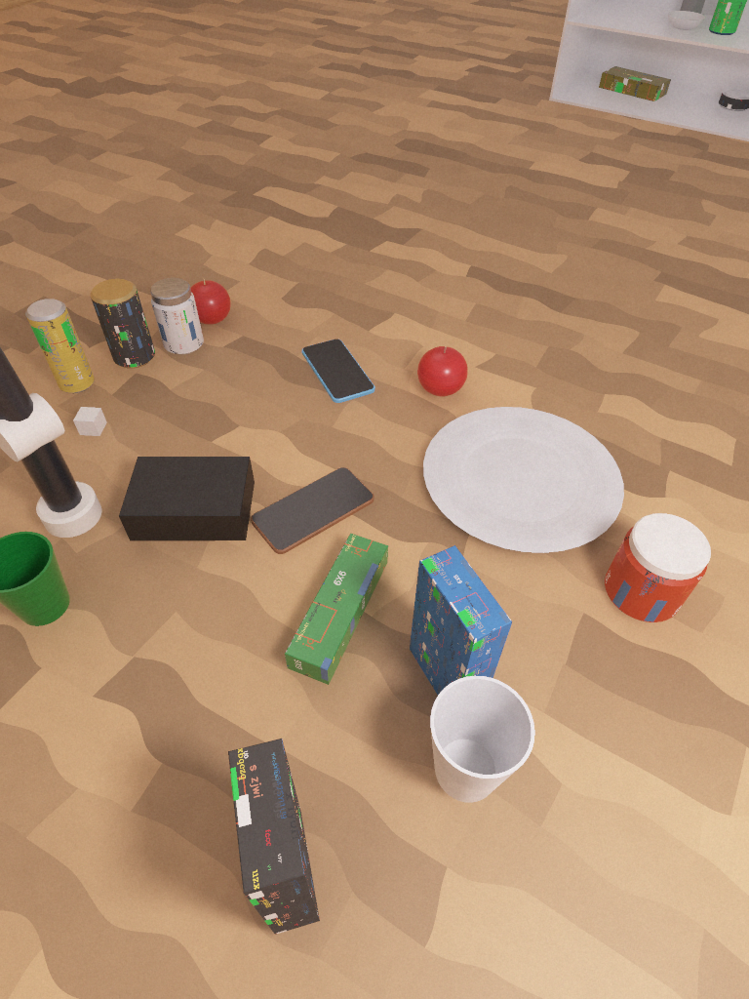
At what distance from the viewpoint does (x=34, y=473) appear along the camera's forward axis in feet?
2.38

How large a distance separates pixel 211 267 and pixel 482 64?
55.98 inches

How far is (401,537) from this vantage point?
80.4 centimetres

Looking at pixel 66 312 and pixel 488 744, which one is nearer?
pixel 488 744

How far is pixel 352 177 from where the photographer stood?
4.888 ft

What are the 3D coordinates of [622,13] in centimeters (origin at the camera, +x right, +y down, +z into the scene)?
(68.2, -133.6, 175.9)

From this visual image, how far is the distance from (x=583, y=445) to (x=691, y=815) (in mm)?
478

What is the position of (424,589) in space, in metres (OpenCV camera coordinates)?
(0.046, 0.083, 0.590)

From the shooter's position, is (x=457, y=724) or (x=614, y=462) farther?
(x=614, y=462)

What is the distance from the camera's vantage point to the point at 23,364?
102.0 centimetres

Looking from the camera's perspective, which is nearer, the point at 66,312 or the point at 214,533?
the point at 214,533

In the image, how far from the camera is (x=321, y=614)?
2.263 feet

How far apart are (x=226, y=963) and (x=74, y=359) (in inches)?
30.78

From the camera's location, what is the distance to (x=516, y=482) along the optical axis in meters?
0.86

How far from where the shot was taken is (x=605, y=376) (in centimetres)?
102.0

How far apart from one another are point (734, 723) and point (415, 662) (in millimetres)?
330

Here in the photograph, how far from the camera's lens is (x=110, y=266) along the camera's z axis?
1.22 metres
